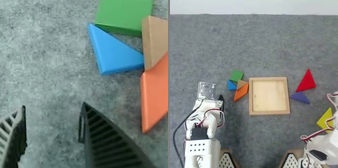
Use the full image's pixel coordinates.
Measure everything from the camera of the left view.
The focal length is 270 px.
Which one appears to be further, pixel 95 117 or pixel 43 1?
pixel 43 1

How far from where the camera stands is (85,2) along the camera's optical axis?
17.7cm

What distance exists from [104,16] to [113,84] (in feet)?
0.142

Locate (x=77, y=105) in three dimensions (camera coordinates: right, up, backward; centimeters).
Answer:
(-0.4, -1.2, -15.4)

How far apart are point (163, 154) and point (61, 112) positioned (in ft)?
0.187

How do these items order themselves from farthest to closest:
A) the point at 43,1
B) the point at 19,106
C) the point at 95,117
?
the point at 43,1 > the point at 19,106 > the point at 95,117

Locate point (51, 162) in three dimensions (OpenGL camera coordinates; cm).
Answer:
(-1.7, -4.2, -14.5)

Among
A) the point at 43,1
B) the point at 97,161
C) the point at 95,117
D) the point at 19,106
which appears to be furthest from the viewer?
the point at 43,1

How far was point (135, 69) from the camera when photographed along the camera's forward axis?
16.3 centimetres

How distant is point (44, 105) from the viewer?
15.3 centimetres

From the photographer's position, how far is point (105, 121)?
0.117m

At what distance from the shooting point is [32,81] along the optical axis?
156mm

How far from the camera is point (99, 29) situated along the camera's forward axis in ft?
0.529

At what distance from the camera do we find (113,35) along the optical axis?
171 mm

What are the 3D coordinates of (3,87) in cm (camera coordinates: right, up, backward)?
(-4.7, -0.2, -15.3)

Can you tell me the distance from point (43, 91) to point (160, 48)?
70 mm

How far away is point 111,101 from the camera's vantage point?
15.7 cm

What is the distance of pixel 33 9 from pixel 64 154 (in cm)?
9.2

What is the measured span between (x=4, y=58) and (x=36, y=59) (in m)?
0.020

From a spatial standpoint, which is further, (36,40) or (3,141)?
(36,40)

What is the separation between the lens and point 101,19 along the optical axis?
16.7 centimetres

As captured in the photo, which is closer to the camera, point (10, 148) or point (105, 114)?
point (10, 148)

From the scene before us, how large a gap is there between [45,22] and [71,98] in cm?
5.2
